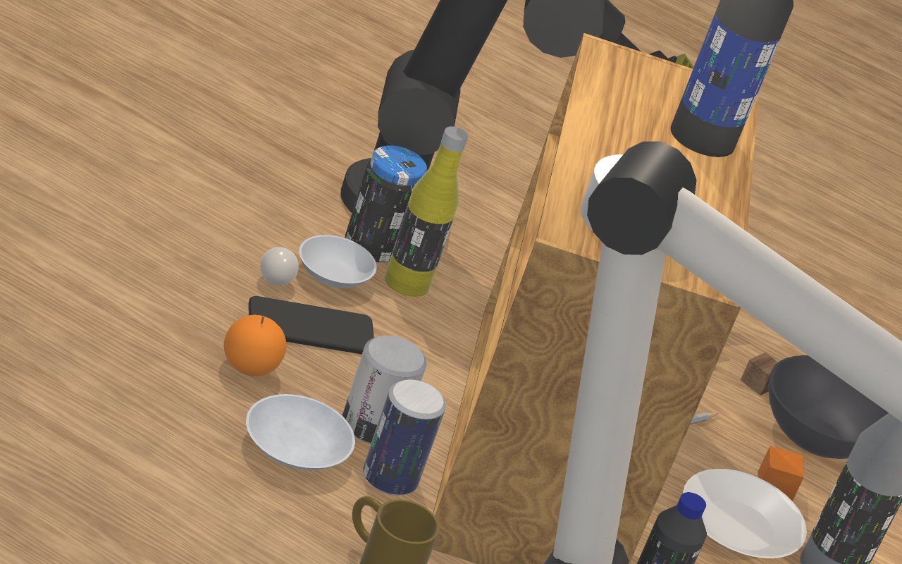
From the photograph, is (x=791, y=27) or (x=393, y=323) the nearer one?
(x=393, y=323)

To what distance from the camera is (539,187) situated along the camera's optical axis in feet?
8.69

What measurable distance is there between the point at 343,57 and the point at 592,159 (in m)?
0.97

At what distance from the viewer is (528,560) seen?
251.0 cm

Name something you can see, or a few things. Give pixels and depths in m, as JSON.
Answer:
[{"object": "bottle", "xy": [428, 220], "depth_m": 2.839}, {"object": "plate", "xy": [748, 513], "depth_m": 2.728}]

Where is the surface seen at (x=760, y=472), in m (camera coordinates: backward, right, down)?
(-2.794, 0.378, 0.233)

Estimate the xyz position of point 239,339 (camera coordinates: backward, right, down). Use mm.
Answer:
(-2643, -245, 66)

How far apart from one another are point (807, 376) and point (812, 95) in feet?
2.81

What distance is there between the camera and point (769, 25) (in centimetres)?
244.1

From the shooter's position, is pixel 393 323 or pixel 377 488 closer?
pixel 377 488

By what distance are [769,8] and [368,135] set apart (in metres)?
0.89

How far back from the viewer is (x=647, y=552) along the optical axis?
2542mm

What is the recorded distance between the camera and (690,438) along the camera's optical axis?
9.271 ft

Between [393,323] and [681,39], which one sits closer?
[393,323]

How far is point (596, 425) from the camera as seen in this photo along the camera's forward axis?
2.13m

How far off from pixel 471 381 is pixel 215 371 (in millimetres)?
321

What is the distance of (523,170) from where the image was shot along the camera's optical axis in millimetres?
3233

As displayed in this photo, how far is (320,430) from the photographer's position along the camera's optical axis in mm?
2626
